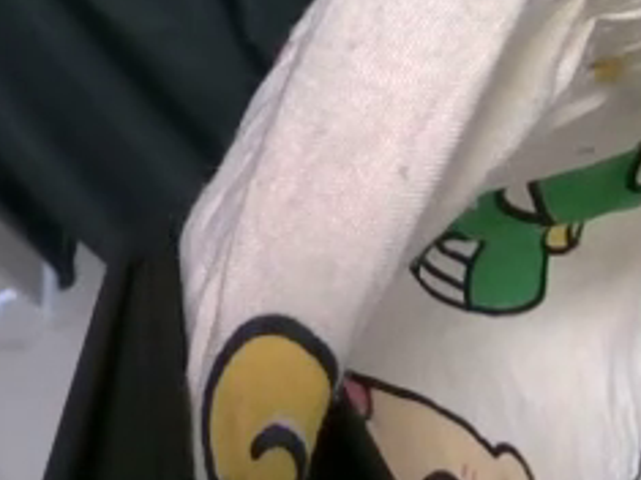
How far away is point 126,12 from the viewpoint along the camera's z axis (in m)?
0.631

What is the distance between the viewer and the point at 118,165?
0.808 metres

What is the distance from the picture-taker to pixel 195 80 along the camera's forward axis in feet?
2.262

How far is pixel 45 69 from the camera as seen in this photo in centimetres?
69.4

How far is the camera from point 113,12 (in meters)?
0.633

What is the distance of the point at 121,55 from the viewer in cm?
67.7
